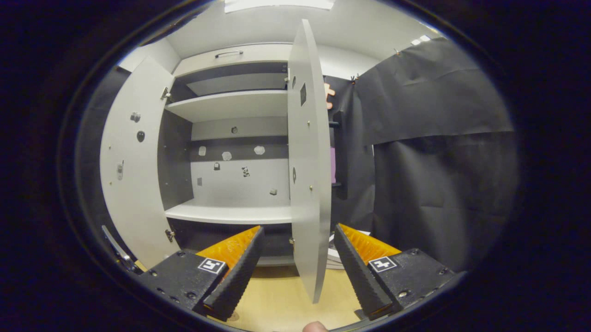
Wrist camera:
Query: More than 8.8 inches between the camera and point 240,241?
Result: No.
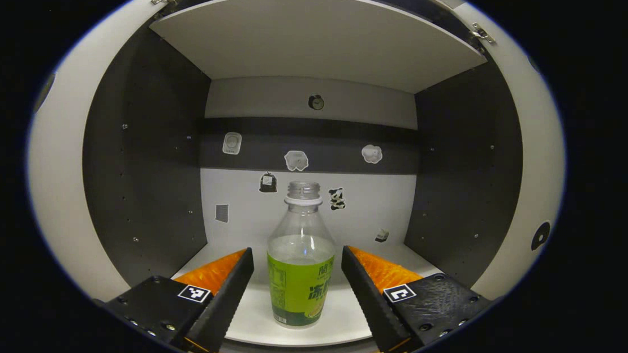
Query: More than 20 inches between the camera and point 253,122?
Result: No.
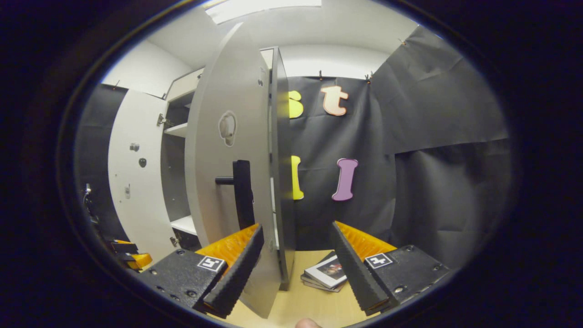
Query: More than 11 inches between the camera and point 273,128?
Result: Yes.
